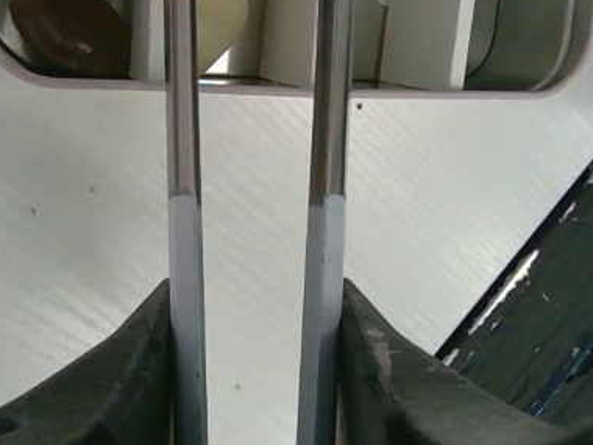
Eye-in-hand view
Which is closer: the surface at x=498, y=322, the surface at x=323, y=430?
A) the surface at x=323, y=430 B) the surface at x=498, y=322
A) the surface at x=323, y=430

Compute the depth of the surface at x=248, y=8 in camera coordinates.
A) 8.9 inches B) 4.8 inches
A) 8.9 inches

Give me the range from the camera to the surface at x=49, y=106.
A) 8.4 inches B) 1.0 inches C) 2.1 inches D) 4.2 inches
A) 8.4 inches

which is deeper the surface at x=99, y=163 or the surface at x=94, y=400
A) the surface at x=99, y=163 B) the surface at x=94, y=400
A) the surface at x=99, y=163

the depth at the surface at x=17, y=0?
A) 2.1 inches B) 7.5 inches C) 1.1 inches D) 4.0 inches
B) 7.5 inches

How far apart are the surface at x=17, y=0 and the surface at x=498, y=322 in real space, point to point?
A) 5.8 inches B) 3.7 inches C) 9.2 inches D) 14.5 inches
C) 9.2 inches

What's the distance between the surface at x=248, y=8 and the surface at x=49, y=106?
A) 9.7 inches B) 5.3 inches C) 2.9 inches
C) 2.9 inches

